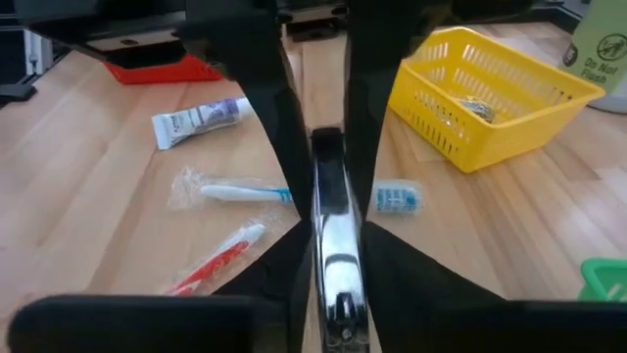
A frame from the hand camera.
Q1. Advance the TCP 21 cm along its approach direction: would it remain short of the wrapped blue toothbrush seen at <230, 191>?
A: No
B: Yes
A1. A: No

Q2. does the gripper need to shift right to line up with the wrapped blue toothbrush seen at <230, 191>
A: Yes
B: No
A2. B: No

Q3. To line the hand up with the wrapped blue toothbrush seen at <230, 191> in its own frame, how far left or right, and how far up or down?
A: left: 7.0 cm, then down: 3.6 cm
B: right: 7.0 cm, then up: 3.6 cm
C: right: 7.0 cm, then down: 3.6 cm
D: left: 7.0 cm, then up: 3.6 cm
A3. A: left: 7.0 cm, then down: 3.6 cm

